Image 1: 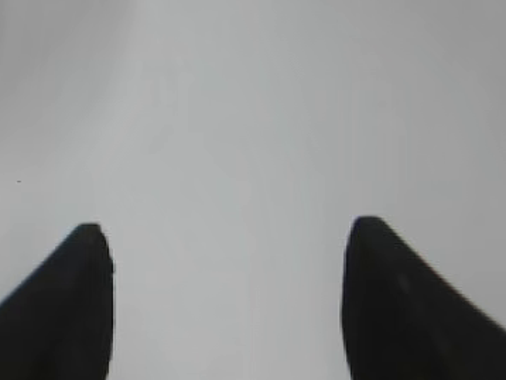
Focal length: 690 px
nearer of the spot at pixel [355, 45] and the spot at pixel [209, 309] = The spot at pixel [209, 309].
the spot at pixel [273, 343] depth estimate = 0.344 m.
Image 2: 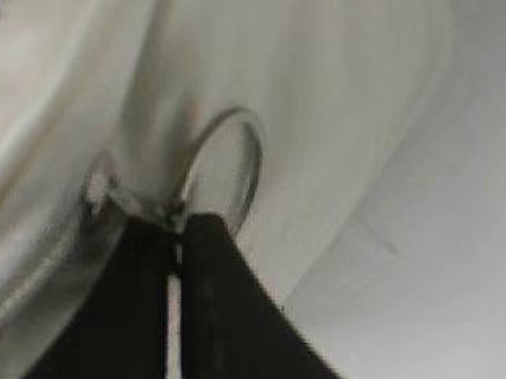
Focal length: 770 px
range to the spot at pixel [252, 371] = 0.080 m.
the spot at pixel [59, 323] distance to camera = 0.110 m.
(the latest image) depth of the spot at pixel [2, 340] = 0.101 m.
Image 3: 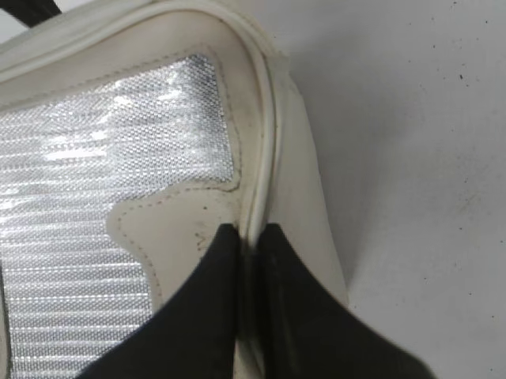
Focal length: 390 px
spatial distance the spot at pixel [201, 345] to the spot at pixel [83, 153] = 0.167 m.
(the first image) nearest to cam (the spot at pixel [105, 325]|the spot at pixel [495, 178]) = The spot at pixel [105, 325].
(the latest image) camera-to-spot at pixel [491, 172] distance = 0.227 m.
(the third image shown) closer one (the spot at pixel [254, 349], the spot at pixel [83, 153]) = The spot at pixel [254, 349].
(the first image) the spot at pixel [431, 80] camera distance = 0.426 m.
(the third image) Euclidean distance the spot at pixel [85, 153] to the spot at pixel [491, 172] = 0.227 m.
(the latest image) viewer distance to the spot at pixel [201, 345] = 0.063 m.
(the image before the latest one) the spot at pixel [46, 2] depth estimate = 0.081 m.
